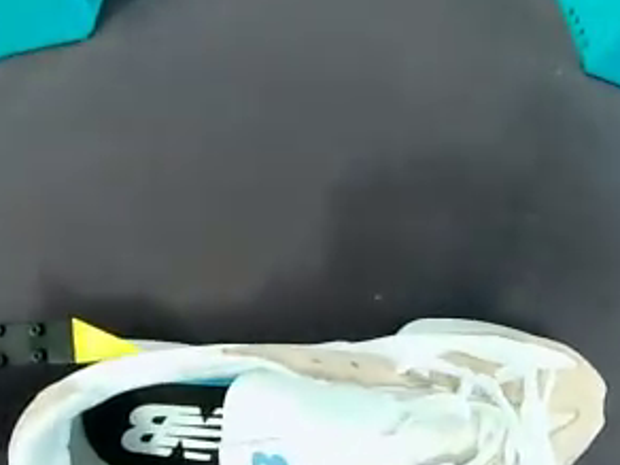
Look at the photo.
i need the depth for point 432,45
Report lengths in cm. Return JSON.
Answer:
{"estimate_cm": 32}
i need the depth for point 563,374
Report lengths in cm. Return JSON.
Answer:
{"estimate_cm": 19}
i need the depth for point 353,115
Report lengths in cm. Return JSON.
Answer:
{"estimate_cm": 29}
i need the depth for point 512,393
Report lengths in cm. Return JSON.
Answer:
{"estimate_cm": 17}
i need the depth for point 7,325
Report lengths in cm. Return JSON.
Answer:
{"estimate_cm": 17}
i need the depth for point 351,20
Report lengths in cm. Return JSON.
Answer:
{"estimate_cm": 32}
